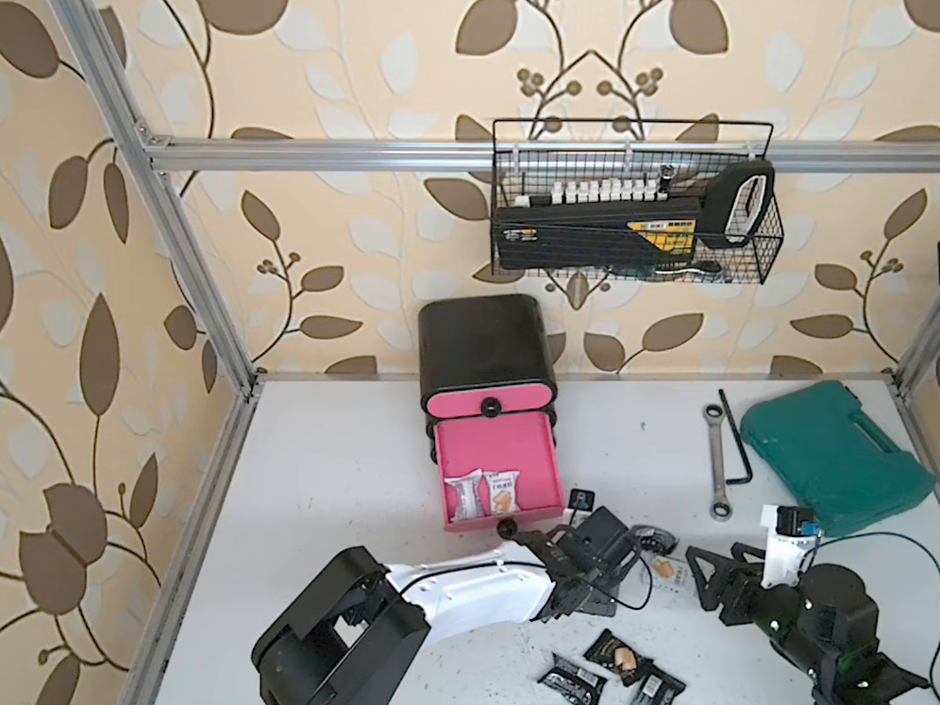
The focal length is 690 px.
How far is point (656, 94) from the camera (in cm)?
88.5
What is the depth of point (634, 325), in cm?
117.9
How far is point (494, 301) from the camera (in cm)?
109.9
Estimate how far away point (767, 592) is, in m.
0.755
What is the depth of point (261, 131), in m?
0.932
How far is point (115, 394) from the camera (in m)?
0.910
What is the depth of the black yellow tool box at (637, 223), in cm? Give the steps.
Opposite edges: (632, 178), (642, 268)
Real span: about 10.9 cm
Span in pixels = sqrt((642 - 632)^2 + (268 - 178)^2) = 91 px
Depth = focal length * real span / span in pixels = 690 * 10.9 / 91 = 82.6 cm
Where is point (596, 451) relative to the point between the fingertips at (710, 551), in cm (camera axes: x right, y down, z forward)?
-11.3, -12.1, 28.1
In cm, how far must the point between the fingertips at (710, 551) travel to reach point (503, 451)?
33.4
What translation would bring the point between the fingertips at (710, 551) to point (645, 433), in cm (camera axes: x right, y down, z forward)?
-3.1, -15.1, 30.5
